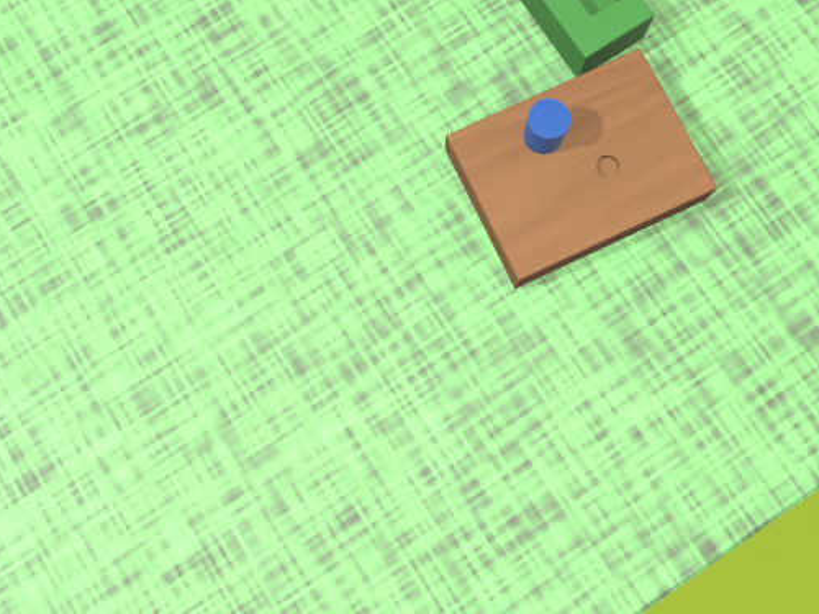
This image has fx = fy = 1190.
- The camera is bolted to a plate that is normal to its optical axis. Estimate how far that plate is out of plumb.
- 80 degrees
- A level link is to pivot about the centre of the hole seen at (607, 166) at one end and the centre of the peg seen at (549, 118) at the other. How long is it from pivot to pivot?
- 3.0 cm
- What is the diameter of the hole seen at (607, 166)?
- 1.0 cm
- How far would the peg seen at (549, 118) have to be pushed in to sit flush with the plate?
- 2.1 cm
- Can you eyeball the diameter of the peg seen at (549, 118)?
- 1.7 cm
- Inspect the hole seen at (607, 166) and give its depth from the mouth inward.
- 0.3 cm
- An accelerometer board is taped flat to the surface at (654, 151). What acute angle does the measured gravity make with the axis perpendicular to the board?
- 0 degrees
